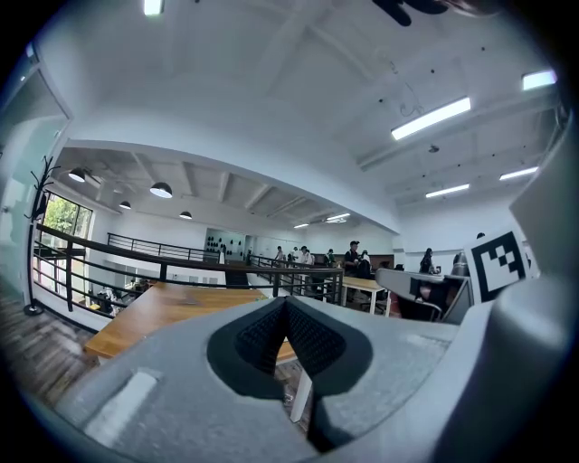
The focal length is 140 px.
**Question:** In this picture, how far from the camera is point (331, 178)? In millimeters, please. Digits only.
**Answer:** 2517

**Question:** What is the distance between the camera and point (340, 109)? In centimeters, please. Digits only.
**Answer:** 199.6

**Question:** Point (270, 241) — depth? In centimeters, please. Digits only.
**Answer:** 774.0

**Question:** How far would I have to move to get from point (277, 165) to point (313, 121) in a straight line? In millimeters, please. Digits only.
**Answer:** 1514

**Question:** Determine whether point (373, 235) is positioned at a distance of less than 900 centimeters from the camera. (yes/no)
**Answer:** Yes

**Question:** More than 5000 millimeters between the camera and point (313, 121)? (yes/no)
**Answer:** No

